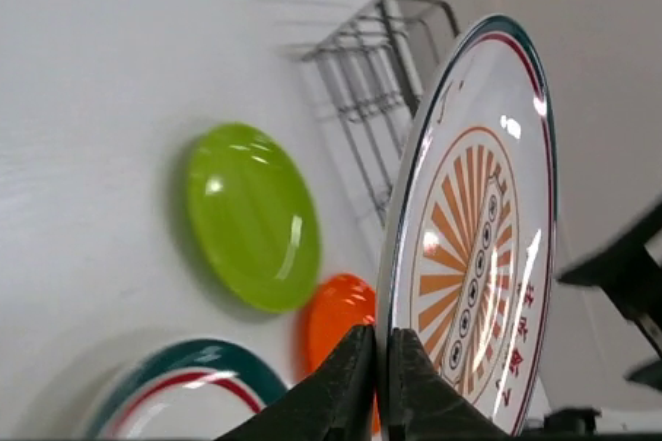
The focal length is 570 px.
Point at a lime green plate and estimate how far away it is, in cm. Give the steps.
Location: (250, 205)
Edges: (213, 129), (296, 308)
Size in the image = sqrt((296 - 213)**2 + (308 - 129)**2) = 197 px
True size ~ 15.0 cm
Distance from the camera = focal length * true size / size in the image = 570 * 15.0 / 197 = 43.4 cm
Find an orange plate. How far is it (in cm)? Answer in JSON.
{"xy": [341, 304], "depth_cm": 53.1}
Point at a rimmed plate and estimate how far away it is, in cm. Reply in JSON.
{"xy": [467, 256], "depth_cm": 19.1}
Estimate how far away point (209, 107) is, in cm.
43.4
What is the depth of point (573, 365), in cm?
109.4
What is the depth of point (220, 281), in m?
0.408
